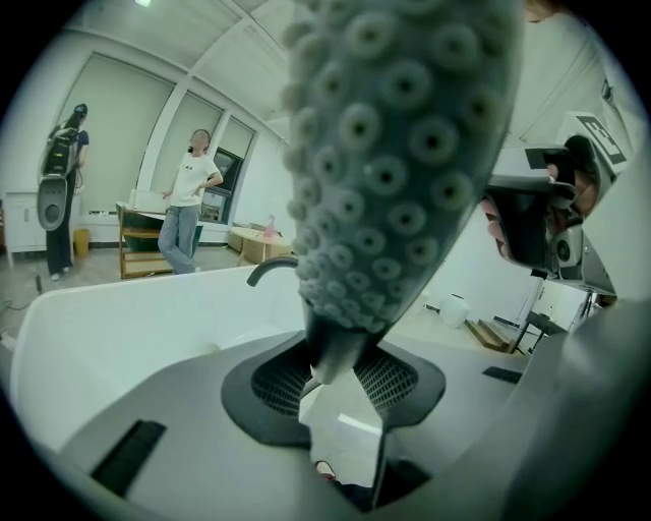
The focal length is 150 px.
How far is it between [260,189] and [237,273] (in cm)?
295.1

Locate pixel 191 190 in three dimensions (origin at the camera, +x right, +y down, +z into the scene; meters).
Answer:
(-1.195, -0.601, 1.022)

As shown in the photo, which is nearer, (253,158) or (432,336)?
(432,336)

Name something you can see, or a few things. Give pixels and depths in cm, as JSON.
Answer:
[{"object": "person", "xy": [188, 204], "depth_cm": 105.8}]

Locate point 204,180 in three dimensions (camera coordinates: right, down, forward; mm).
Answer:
(-1090, -697, 1061)

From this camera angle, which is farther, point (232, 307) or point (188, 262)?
point (188, 262)

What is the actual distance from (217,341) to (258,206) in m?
3.154

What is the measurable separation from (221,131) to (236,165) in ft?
2.463

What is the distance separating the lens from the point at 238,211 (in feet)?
9.209

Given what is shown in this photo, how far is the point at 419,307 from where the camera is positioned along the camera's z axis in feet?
7.960

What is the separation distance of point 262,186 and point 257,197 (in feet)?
0.923

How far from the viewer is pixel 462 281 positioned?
2.589 m

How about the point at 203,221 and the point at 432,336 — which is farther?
the point at 203,221

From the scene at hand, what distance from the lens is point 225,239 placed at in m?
2.796

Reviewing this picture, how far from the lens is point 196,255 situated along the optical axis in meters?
2.005

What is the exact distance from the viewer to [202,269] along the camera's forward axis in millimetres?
1749

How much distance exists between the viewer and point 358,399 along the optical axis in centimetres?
67.4

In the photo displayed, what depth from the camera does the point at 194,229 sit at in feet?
3.954
